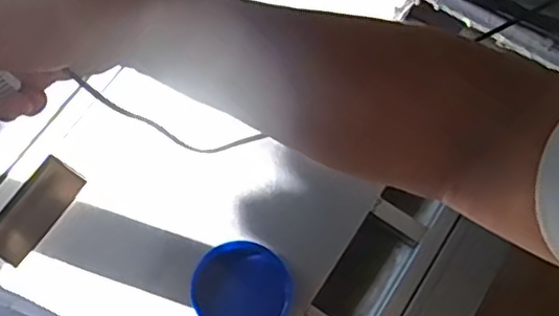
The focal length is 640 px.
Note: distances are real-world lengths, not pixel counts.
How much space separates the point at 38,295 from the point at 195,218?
23.4 cm

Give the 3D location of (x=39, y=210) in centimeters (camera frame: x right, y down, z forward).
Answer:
(-32.2, 7.1, 84.0)

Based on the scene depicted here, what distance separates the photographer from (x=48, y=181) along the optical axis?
0.85m

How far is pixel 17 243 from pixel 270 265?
33.5 cm

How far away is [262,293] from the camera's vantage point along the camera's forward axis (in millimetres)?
821

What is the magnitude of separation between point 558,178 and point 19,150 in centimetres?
70.0

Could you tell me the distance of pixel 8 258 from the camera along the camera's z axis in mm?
816

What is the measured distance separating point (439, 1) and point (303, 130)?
38.6 cm

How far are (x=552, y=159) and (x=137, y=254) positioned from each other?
620mm

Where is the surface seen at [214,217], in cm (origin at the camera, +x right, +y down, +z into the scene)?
(-9.1, 8.3, 89.8)

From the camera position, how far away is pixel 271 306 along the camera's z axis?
2.688 feet

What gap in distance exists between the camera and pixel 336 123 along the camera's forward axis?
0.38m

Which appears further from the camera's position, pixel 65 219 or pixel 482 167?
pixel 65 219

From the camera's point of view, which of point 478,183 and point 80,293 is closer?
point 478,183

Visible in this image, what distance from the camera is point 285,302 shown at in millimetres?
821

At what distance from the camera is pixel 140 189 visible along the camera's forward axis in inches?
34.65

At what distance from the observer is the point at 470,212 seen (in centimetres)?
38.4

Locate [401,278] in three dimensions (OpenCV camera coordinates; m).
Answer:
(0.170, 0.169, 0.900)

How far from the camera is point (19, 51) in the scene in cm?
36.9

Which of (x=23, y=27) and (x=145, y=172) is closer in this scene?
(x=23, y=27)

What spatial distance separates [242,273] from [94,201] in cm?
23.3
